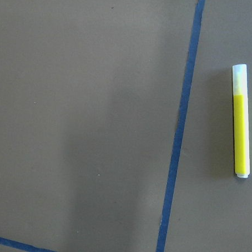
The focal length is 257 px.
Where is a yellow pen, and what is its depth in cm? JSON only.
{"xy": [240, 122], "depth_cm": 30.2}
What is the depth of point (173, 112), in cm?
32.1
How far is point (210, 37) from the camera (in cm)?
31.4
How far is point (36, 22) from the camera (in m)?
0.349
